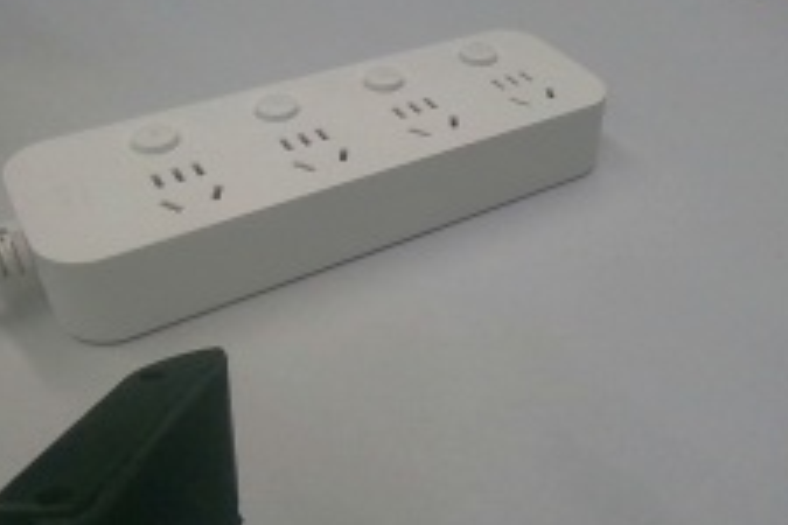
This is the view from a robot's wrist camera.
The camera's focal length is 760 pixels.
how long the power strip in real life approximately 19.5 cm
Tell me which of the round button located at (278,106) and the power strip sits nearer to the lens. the power strip
